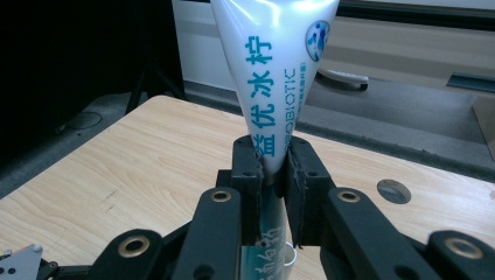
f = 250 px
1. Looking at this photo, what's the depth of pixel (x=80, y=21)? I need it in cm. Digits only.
122.6
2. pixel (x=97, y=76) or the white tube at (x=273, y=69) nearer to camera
white tube at (x=273, y=69)
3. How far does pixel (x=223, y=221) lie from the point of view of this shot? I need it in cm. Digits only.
6.2
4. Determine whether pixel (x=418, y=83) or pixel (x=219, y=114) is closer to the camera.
pixel (x=219, y=114)
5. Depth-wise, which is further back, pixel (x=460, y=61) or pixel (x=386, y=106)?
pixel (x=386, y=106)
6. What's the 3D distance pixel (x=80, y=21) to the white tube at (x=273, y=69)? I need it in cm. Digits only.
152.2
